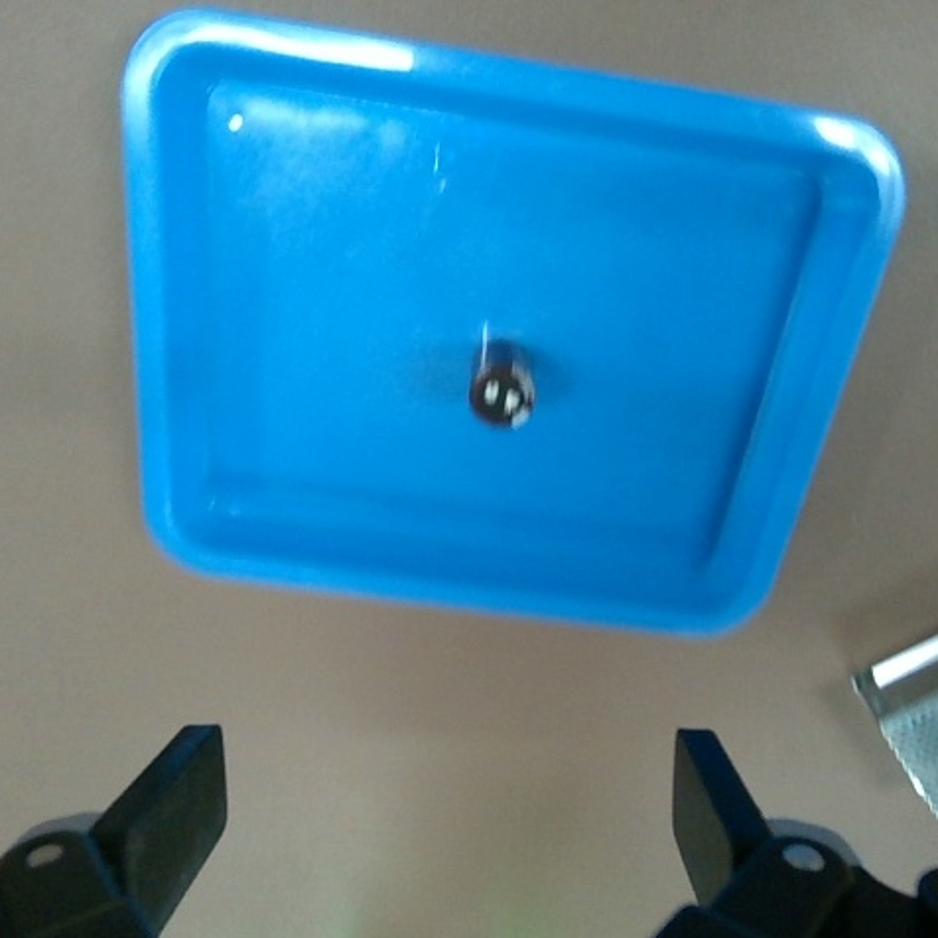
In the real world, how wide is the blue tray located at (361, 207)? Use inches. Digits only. 13.1
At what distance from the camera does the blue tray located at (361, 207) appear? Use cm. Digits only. 35.4
